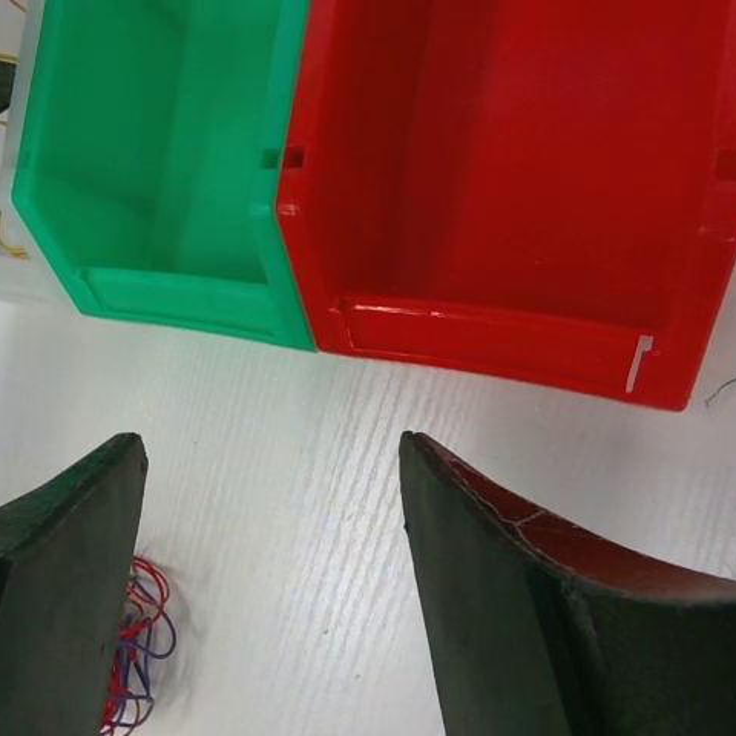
- TCP approach distance the green bin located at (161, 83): 220 mm
- required lateral move for the green bin: Left
